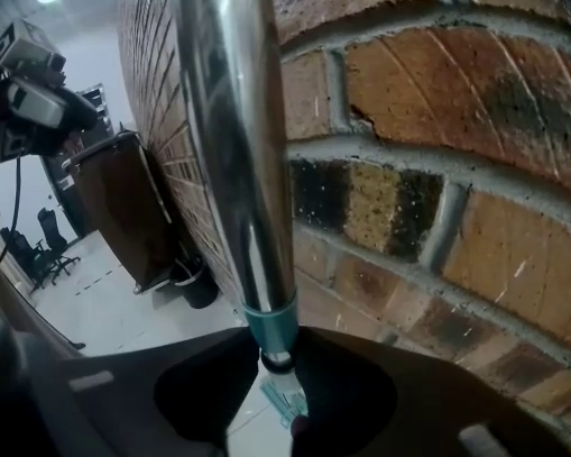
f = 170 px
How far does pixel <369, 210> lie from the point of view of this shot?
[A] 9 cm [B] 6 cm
A

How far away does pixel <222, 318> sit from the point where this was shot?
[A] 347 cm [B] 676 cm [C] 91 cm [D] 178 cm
C

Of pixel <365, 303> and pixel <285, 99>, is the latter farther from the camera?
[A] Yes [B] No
B

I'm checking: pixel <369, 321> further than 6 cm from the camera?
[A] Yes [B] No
A

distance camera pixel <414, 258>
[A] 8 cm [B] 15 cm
A

